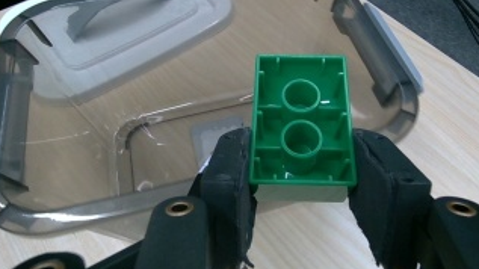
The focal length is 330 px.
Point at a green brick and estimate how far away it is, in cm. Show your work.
Location: (301, 121)
Opposite edges: (253, 120), (351, 120)
Size in the image = 351 - 253 = 98 px
Physical size ≈ 2.8 cm
Distance = focal length · physical size / size in the image = 330 · 2.8 / 98 = 9.4 cm
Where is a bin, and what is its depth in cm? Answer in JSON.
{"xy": [46, 179], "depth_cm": 19.7}
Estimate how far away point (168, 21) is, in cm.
25.5
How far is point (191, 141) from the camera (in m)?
0.316
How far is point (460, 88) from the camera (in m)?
0.365
